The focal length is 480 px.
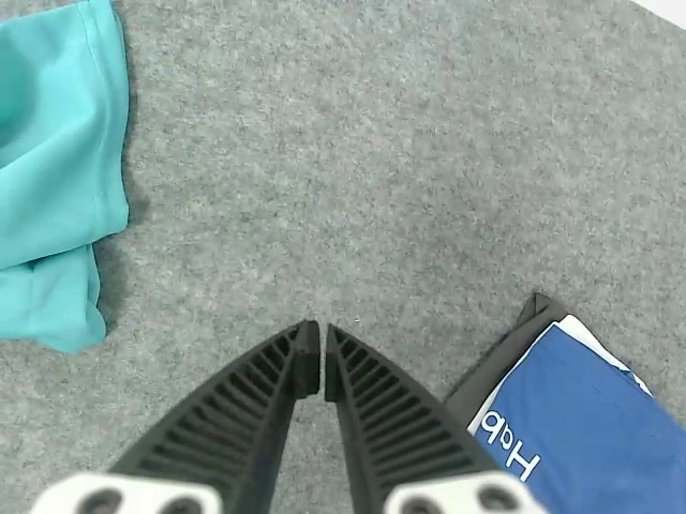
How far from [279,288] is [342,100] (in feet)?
0.46

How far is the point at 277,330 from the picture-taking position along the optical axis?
0.31 meters

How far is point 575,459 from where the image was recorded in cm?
30.5

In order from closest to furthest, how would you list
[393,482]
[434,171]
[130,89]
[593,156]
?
1. [393,482]
2. [130,89]
3. [434,171]
4. [593,156]

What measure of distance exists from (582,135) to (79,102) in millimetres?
362

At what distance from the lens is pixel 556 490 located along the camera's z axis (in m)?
0.30

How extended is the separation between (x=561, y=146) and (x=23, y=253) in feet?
1.22

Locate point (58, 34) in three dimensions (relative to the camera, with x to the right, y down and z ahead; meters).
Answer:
(-0.177, -0.134, 0.289)

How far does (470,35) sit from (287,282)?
0.23 meters

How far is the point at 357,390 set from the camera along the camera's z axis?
0.351ft

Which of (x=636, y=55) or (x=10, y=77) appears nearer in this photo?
(x=10, y=77)

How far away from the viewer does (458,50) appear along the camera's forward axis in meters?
0.37

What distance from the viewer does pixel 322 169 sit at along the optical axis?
0.33 metres

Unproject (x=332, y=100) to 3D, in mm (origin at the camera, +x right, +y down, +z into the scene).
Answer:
(-15, -109, 336)

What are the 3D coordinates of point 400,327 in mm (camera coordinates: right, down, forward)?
(32, 48, 335)

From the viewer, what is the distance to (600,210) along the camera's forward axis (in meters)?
0.39

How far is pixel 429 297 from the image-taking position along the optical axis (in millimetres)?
342

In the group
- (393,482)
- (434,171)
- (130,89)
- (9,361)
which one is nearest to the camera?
(393,482)

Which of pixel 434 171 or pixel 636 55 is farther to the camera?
pixel 636 55

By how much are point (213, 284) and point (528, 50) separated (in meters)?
0.30

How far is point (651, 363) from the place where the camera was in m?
0.39

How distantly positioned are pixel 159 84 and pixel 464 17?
0.23 m

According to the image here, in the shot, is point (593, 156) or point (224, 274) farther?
point (593, 156)
